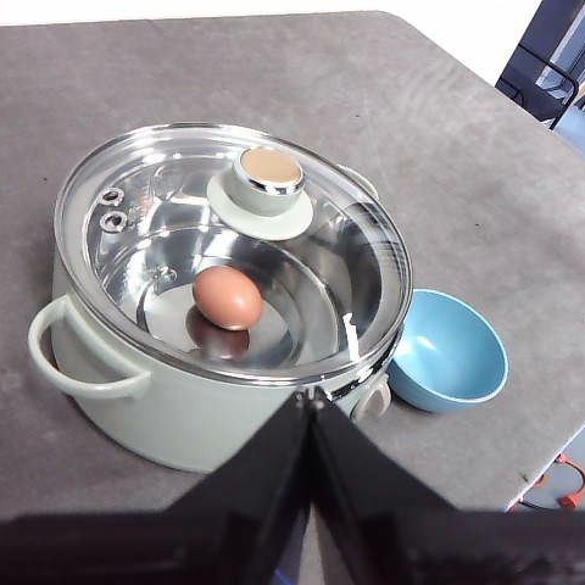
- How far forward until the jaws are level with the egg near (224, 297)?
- 27.2 cm.
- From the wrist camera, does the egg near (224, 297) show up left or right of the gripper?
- Left.
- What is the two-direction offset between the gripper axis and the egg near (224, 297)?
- Left 6.3 cm, down 7.6 cm.
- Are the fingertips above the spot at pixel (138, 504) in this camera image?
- Yes.
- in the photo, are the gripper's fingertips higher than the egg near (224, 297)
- No.
